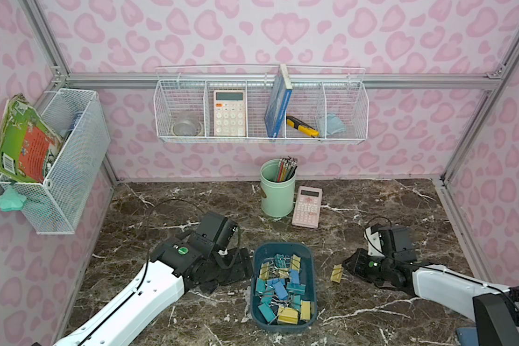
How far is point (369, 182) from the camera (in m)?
1.228
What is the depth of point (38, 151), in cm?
78.5
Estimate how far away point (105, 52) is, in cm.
92.5
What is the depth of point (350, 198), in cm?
118.0
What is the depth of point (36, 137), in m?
0.779
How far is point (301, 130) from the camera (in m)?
0.983
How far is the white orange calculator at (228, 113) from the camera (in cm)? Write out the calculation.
True span ≈ 12.7 cm
Endpoints: (228, 89), (228, 137)
Span in pixels = 137 − 89 = 48 px
Focal length ≈ 350 px
Distance from the camera = focal length × true span ÷ span in pixels = 350 × 12.7 ÷ 48 = 92.6 cm
